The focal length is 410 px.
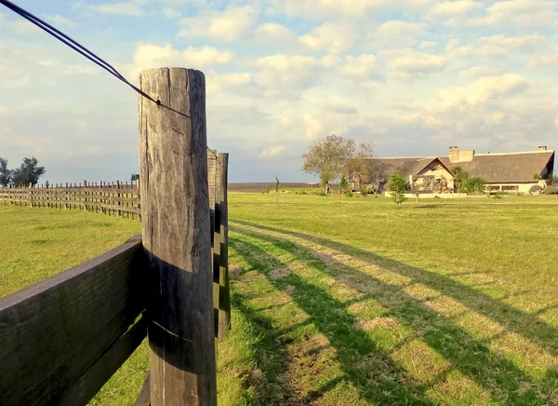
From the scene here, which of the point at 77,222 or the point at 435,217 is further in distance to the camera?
the point at 435,217

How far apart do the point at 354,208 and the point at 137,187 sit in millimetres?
16309

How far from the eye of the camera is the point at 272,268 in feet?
27.0

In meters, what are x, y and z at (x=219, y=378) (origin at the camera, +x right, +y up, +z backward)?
(-0.53, -1.55, -3.62)

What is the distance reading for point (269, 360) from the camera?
4.26 meters

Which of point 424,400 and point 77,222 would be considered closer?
point 424,400

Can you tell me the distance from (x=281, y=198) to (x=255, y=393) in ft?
137

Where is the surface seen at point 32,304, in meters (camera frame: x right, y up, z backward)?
(-0.57, -0.23, -0.94)

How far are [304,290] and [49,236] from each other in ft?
31.5

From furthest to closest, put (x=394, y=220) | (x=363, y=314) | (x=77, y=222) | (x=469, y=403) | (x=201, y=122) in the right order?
(x=394, y=220) → (x=77, y=222) → (x=363, y=314) → (x=469, y=403) → (x=201, y=122)

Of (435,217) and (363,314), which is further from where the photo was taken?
(435,217)

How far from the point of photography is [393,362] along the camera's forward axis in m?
4.25

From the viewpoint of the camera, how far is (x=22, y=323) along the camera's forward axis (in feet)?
3.01

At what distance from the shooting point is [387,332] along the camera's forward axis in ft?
16.2

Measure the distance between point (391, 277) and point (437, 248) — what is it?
5305mm

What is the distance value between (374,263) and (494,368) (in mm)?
4766

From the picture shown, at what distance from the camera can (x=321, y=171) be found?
62.4 metres

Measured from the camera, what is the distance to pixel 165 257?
1537mm

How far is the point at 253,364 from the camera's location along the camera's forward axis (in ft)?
13.2

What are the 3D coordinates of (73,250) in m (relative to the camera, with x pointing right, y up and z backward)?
(-5.06, -1.16, -10.09)

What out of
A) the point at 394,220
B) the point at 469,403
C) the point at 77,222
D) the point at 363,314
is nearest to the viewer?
the point at 469,403

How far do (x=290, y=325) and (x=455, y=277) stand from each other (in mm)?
4349

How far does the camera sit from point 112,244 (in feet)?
35.8
